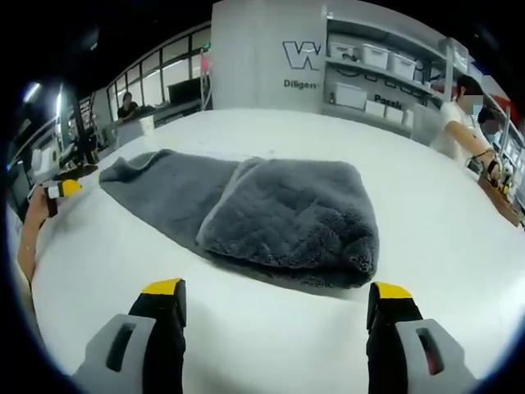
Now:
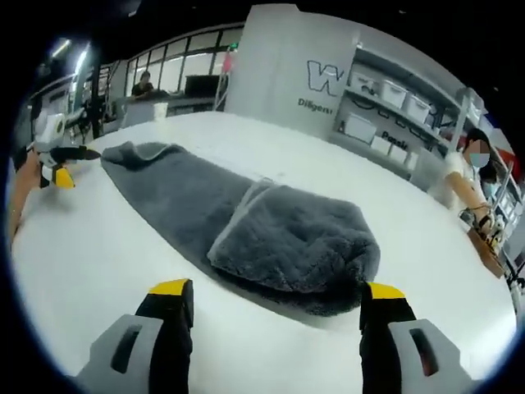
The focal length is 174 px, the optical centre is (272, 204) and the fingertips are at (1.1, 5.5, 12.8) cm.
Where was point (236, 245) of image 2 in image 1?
[222, 225]
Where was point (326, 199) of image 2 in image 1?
[317, 162]
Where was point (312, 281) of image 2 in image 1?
[300, 256]
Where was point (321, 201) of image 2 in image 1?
[311, 166]
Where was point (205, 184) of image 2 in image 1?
[194, 176]
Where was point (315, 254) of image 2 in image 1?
[304, 227]
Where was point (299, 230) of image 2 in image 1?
[288, 198]
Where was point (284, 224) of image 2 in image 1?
[273, 195]
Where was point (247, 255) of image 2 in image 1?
[233, 234]
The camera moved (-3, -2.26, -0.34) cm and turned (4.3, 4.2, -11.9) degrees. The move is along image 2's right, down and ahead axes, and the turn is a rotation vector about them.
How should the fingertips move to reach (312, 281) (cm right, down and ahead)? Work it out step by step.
Match in image 1: (300, 256)
Lens distortion: too large to triangulate
Depth by eye: about 13.5 cm
Right of the camera: about 3.4 cm
Down from the camera: about 6.5 cm
From the fingertips = (right, down, depth) - fingertips = (3.4, 6.5, 13.5) - (1.1, 5.5, 12.8) = (2.3, 1.0, 0.7) cm
Between the fingers? maybe
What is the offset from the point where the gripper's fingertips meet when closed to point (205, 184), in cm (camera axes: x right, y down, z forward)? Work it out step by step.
Match in image 1: (194, 176)
Lens distortion: too large to triangulate
Depth by eye: about 26.8 cm
Right of the camera: about -10.9 cm
Down from the camera: about -3.3 cm
From the fingertips = (right, down, depth) - fingertips = (-10.9, -3.3, 26.8) - (1.1, 5.5, 12.8) = (-12.0, -8.8, 14.0) cm
Between the fingers? no
